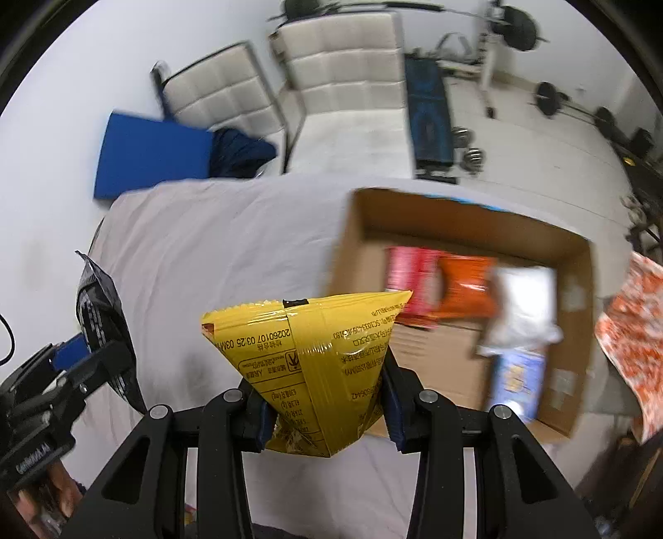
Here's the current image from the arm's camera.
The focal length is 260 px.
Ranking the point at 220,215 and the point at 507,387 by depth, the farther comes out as the point at 220,215.
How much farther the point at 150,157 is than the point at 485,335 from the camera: 33.5 centimetres.
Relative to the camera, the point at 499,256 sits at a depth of 31.9 centimetres.
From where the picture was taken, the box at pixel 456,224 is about 29.0 centimetres away.
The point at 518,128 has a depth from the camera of 110.1 centimetres.
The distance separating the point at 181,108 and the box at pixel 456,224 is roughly 100.7 centimetres.
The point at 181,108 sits 68.5 centimetres from the camera.
